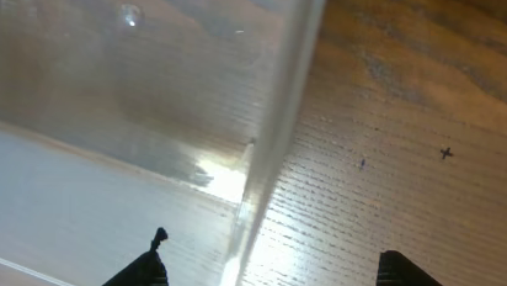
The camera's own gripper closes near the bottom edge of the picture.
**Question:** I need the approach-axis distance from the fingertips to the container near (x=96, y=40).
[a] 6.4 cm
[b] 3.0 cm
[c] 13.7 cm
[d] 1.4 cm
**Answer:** c

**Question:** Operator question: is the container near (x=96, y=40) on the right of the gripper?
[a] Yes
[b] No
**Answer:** b

